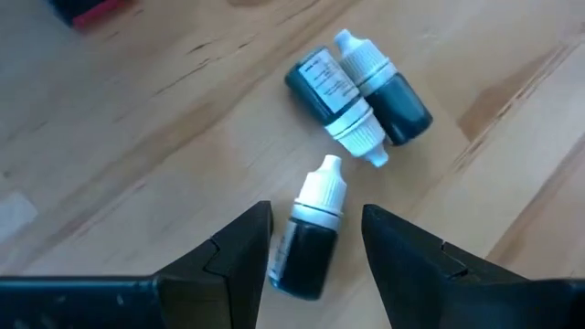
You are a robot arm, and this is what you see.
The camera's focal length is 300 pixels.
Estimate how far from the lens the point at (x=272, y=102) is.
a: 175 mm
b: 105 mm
b
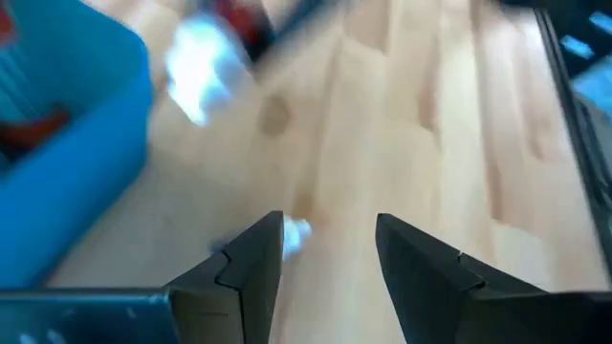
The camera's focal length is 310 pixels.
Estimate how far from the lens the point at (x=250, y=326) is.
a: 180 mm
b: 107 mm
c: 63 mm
c
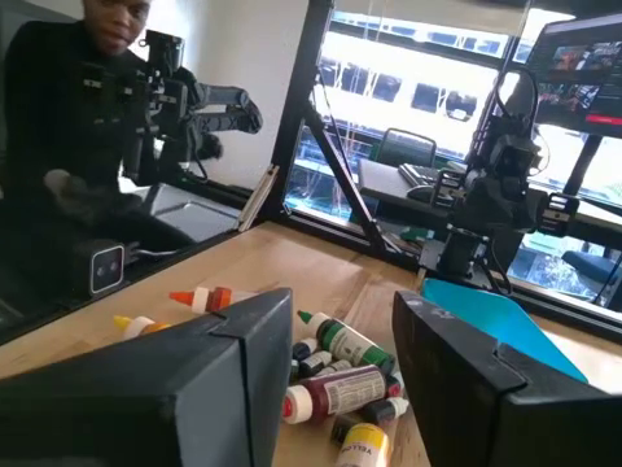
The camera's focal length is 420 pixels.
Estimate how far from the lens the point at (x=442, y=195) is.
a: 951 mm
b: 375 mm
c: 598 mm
c
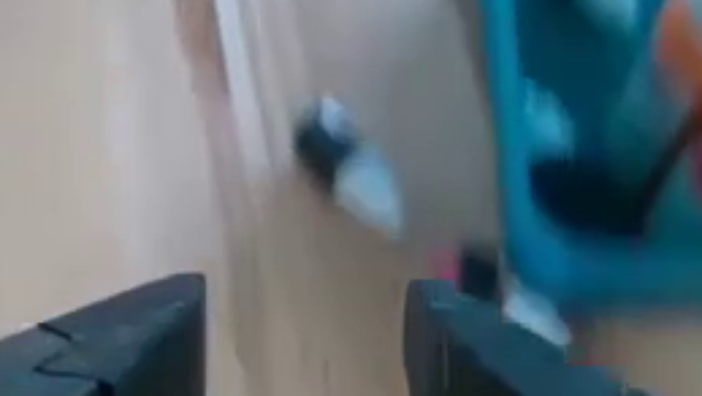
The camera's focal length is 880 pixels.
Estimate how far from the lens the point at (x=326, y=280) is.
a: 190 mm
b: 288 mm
b
